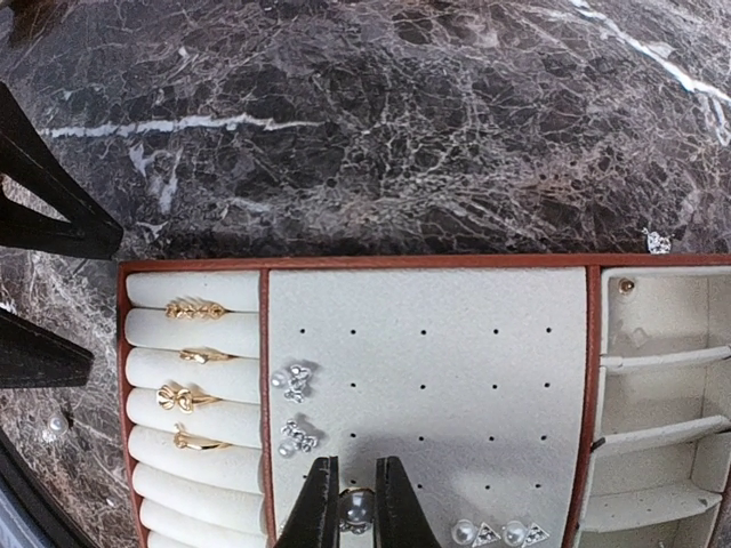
Seen from the camera, the spot at (629, 146) lies at a depth of 11 cm.
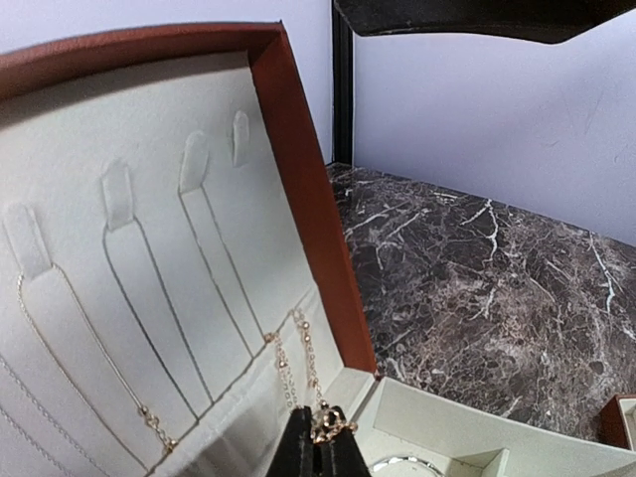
Seen from the camera, the spot at (51, 431) lies at a depth of 6 cm.
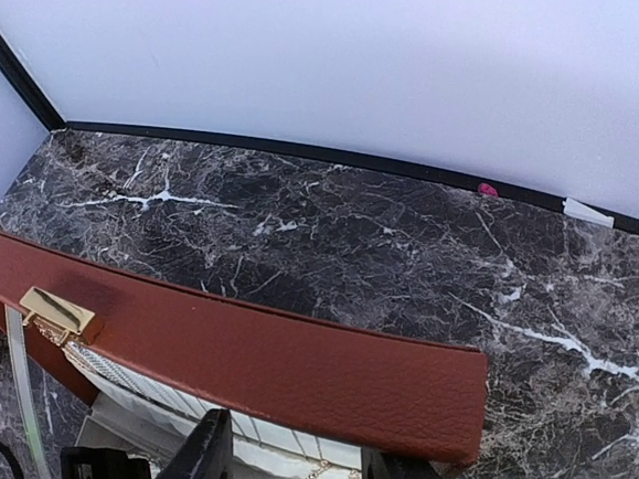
Seen from the camera, the spot at (332, 38) lies at a depth of 30 cm.
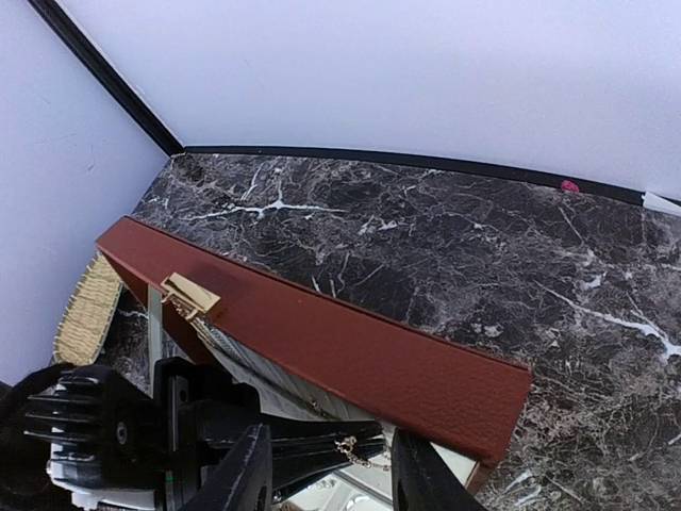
Seen from the camera, the spot at (146, 480) lies at a depth of 10 cm.
